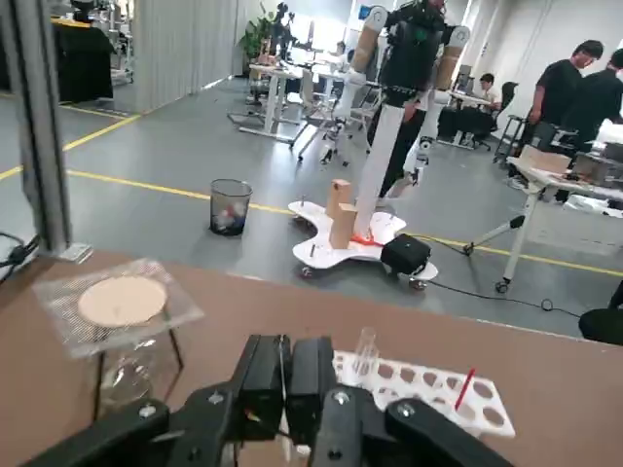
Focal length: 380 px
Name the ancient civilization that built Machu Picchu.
Machu Picchu was built by the Inca civilization.
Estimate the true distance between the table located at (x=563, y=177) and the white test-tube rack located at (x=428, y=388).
7.3 feet.
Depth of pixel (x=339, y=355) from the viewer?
1.4 feet.
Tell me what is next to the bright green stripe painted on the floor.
The stripes on the floor are yellow, not green, and a dark mesh waste bin stands beside one of them.
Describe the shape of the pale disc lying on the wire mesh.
Round and flat
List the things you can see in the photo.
In view are a black gripper, a white rack with holes, a round disc on wire mesh over a stand, a brown tabletop, a waste bin, a robot on a wheeled base, desks, chairs, a plant and several people.
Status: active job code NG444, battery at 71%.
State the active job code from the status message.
NG444
